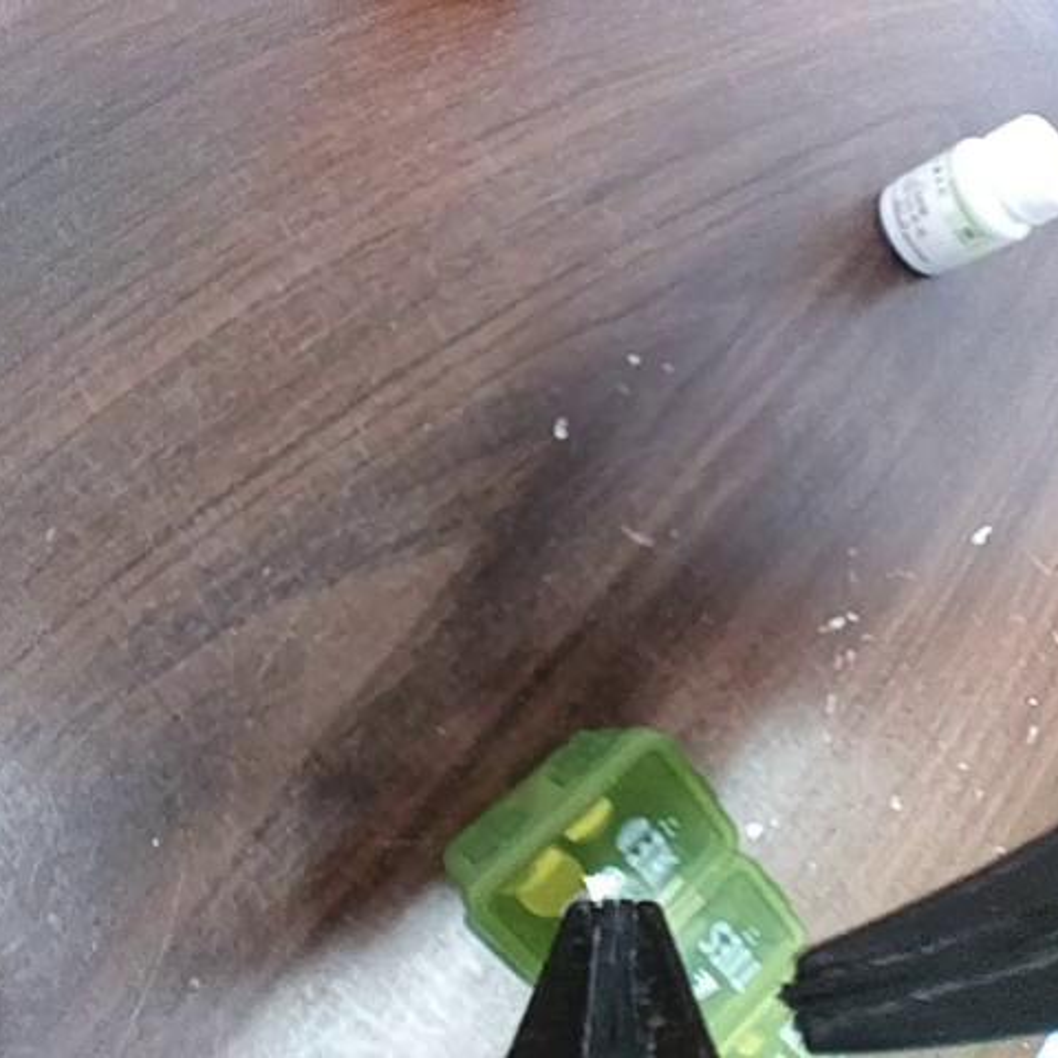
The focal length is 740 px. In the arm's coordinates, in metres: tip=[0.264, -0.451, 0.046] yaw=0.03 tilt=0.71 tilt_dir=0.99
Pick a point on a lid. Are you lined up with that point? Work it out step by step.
Lid: pixel (1030, 155)
Where the gripper would land if it went straight down: (527, 872)
Error right in the picture ≈ 0.102 m
Error up in the picture ≈ 0.154 m
Picture right, in the arm's axes = (cos(yaw), sin(yaw)) = (cos(0.03), sin(0.03)) = (1.000, 0.030)
Picture up, in the arm's axes = (-sin(yaw), cos(yaw)) = (-0.030, 1.000)
Move = error right * picture right + error up * picture up = 0.102 * (1.000, 0.030) + 0.154 * (-0.030, 1.000) = (0.097, 0.157) m
New position = tip + move = (0.264, -0.451) + (0.097, 0.157) = (0.361, -0.294) m
Distance to move = sqrt(0.097^2 + 0.157^2) = 0.185 m
Lined up (within 0.02 m)? 0.185 >= 0.02, so no
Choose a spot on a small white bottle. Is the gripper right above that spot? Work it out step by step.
Small white bottle: pixel (975, 199)
Where the gripper would land if it went straight down: (527, 872)
Error right in the picture ≈ 0.097 m
Error up in the picture ≈ 0.147 m
Picture right, in the arm's axes = (cos(yaw), sin(yaw)) = (cos(0.03), sin(0.03)) = (1.000, 0.030)
Picture up, in the arm's axes = (-sin(yaw), cos(yaw)) = (-0.030, 1.000)
Move = error right * picture right + error up * picture up = 0.097 * (1.000, 0.030) + 0.147 * (-0.030, 1.000) = (0.093, 0.150) m
New position = tip + move = (0.264, -0.451) + (0.093, 0.150) = (0.357, -0.301) m
Distance to move = sqrt(0.093^2 + 0.150^2) = 0.176 m
Lined up (within 0.02 m)? 0.176 >= 0.02, so no
